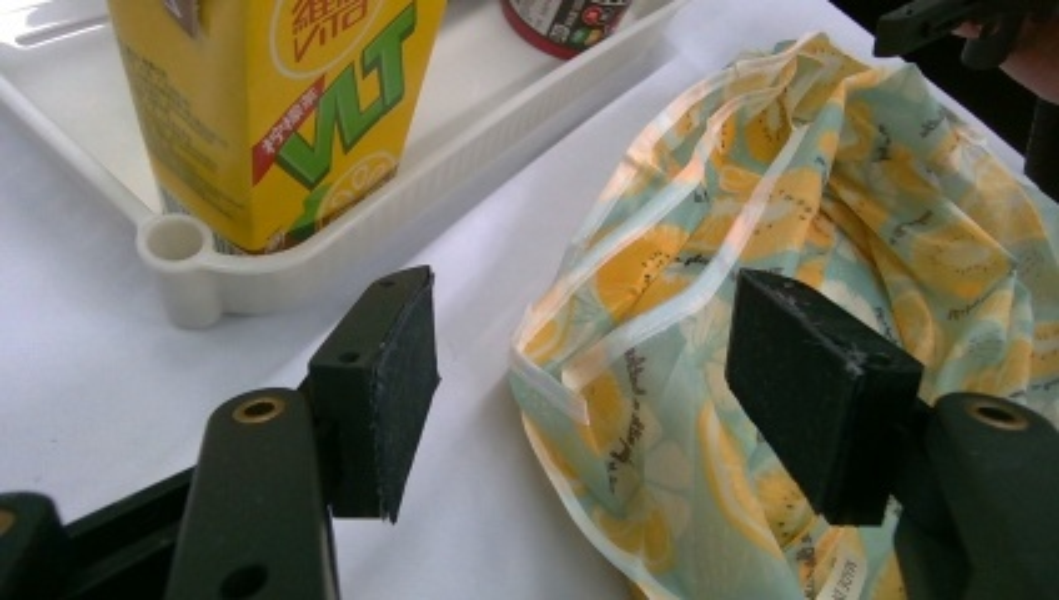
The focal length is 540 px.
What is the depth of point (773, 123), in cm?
26.3
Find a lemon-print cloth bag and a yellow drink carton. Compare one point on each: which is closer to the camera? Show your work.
Lemon-print cloth bag: pixel (802, 173), depth: about 19.3 cm
Yellow drink carton: pixel (278, 81), depth: about 11.4 cm
Comparison: 11.4 < 19.3
Answer: yellow drink carton
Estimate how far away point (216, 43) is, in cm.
10.2
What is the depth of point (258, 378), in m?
0.16
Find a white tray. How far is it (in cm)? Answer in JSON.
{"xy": [508, 128], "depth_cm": 21.5}
